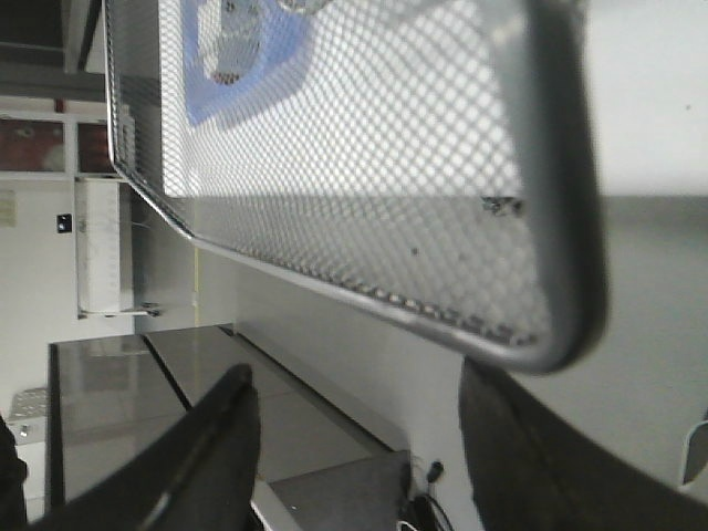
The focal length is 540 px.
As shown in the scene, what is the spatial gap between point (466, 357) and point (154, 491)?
6.4 centimetres

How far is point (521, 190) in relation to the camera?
10.2cm

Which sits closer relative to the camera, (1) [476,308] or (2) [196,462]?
(2) [196,462]

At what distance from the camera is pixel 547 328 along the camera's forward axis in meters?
0.083

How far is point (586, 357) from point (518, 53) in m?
0.315

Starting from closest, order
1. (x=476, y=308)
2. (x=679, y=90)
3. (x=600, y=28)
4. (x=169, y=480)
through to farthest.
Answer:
(x=169, y=480), (x=476, y=308), (x=679, y=90), (x=600, y=28)

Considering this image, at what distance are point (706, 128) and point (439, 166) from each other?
106 mm

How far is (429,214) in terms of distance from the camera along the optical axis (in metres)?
0.188

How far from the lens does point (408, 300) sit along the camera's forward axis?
0.121 metres

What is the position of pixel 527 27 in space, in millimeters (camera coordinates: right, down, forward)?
(33, -43, 103)

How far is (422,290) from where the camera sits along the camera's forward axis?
124mm

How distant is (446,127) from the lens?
0.242 metres

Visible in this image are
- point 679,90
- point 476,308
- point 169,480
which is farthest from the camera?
point 679,90

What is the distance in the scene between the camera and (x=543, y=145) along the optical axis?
96 millimetres

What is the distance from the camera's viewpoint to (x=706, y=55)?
15.6 centimetres

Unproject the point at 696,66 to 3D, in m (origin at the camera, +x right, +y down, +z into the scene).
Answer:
(0.100, -0.054, 0.158)

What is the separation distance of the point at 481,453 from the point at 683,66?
0.435ft

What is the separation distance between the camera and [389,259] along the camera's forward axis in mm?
165

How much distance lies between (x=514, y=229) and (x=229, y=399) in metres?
0.062

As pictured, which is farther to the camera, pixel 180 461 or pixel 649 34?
pixel 649 34

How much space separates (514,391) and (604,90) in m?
0.131

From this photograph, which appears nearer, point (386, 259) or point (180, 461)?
point (180, 461)

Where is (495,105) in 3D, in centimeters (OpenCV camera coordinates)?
(5.7, -5.8, 21.6)
